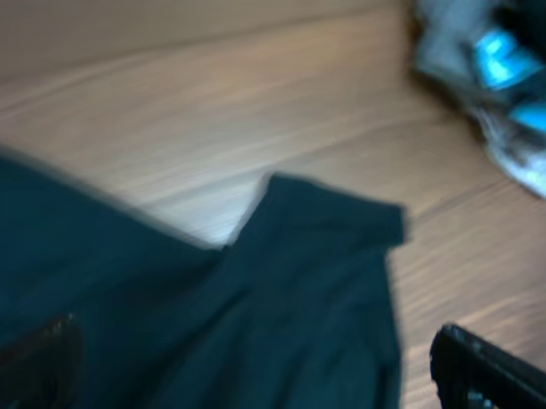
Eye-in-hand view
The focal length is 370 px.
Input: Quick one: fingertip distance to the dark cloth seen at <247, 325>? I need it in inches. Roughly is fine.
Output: 10 inches.
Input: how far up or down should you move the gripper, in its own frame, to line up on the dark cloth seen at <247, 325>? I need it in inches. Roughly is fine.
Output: Down by 7 inches.
